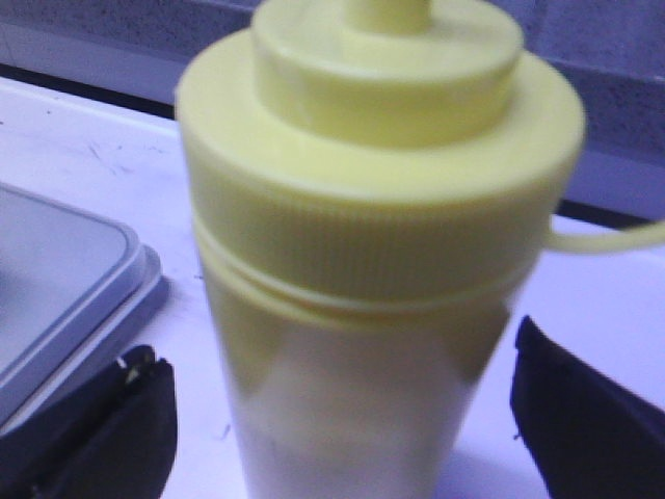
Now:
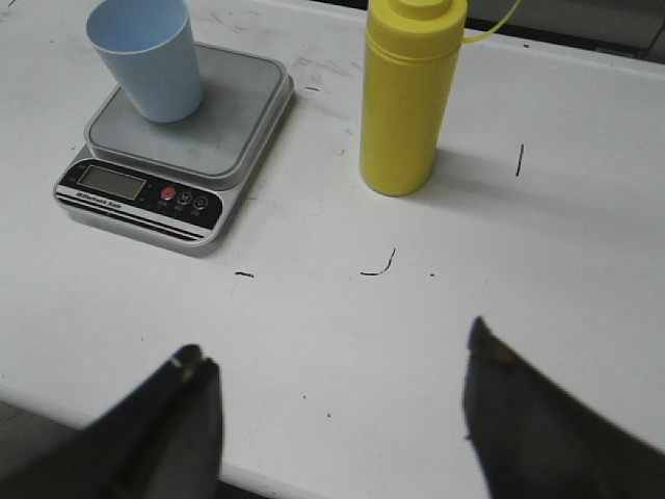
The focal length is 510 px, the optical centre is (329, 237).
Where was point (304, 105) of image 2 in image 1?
[181, 311]
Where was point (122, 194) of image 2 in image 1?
out of view
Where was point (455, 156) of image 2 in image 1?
[479, 468]
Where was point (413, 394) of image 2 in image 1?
out of view
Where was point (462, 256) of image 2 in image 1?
out of view
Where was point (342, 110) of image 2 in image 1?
hidden
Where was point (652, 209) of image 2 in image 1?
out of view
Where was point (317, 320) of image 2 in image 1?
out of view
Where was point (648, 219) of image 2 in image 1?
out of view
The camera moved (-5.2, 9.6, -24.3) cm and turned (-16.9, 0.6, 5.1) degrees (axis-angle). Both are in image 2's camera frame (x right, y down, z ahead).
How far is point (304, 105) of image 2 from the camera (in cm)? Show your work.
In image 1: (181, 311)
Lens distortion: small
With the camera's turn undone = (181, 311) rotated by (16.9, -0.6, -5.1) degrees = (176, 173)
Shift in x = 176 - 304 = -128 px
Pixels from centre = 176 - 329 = -153 px
Depth = (focal length · move right - pixels from centre · move ahead) / shift = (510 · (-5.2) - (-153) · (-24.3)) / (-128) = (-2652 - 3717.9) / (-128) = -6369.9 / (-128) = 49.8 cm
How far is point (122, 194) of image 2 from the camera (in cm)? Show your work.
In image 1: out of view, so can't triangulate
Estimated depth ≈ 42.1 cm
